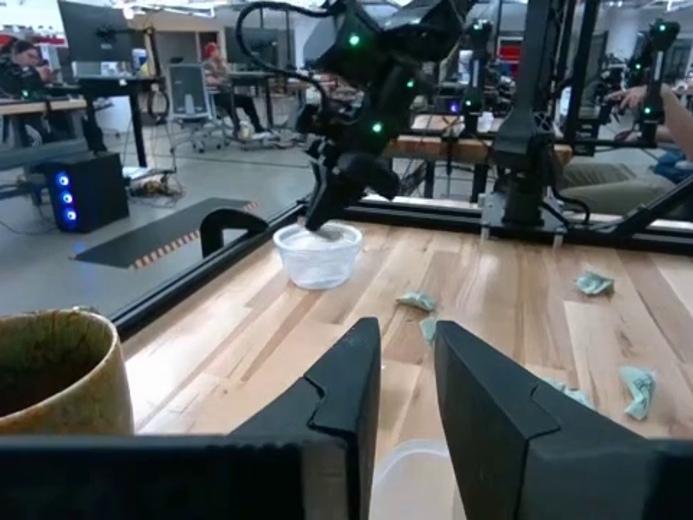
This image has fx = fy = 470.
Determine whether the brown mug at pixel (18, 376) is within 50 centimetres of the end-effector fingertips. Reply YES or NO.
YES

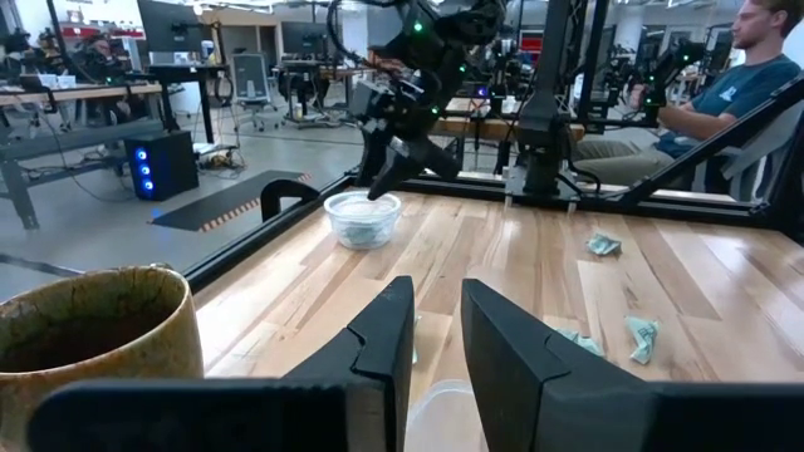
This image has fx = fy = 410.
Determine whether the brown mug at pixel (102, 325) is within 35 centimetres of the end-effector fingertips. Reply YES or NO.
YES

